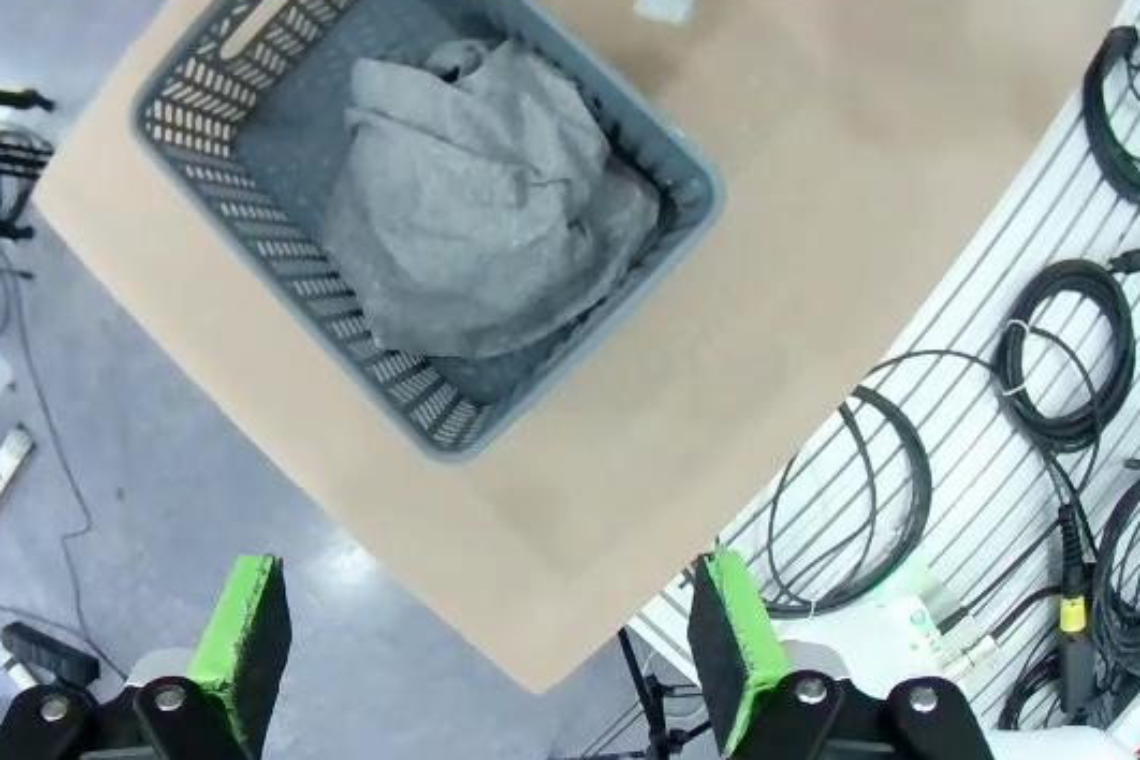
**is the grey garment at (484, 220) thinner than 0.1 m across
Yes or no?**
No.

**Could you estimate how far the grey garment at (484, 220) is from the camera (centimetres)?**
~45.8 cm.

